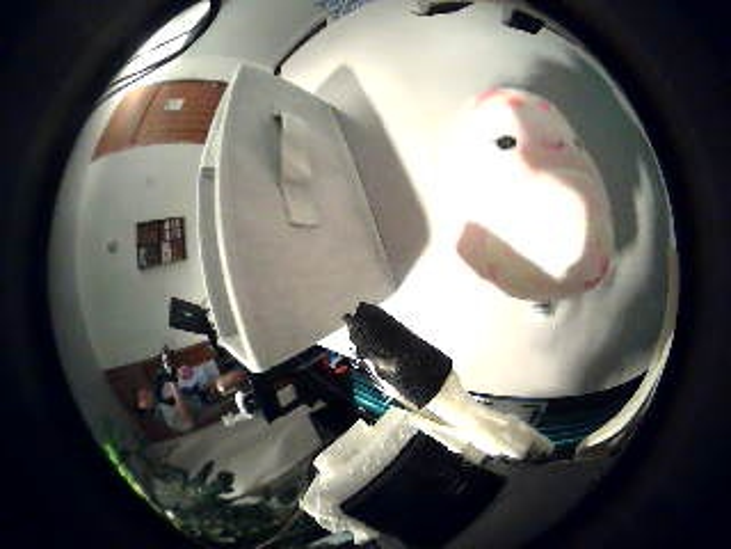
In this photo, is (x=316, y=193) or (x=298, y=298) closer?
(x=298, y=298)

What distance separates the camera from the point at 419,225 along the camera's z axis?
0.567 ft

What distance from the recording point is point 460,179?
13.9cm

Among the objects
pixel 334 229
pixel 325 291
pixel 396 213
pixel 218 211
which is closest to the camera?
pixel 218 211

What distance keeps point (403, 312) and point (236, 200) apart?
19.5cm

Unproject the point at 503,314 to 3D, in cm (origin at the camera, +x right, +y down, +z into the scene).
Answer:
(13.6, 4.3, 13.2)

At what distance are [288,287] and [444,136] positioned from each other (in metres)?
0.20

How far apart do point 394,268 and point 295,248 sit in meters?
0.12

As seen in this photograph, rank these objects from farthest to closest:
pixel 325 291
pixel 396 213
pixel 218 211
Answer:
pixel 396 213 > pixel 325 291 > pixel 218 211

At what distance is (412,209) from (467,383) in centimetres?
21.1

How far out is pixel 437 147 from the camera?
0.472 feet

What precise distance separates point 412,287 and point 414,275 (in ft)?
0.04

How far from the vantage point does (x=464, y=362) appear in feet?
0.53

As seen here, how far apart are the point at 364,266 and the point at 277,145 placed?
138mm

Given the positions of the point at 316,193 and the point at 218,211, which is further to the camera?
the point at 316,193

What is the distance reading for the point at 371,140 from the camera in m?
0.19

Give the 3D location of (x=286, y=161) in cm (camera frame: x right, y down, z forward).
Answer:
(-5.7, -8.3, 11.2)

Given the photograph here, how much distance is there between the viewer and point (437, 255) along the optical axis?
0.17 metres

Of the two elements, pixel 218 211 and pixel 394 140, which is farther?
pixel 394 140

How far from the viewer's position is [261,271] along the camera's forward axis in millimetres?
92

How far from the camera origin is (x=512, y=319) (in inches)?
4.99

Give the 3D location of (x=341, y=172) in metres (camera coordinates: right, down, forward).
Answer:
(-0.022, -0.109, 0.177)

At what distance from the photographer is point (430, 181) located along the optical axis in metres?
0.16
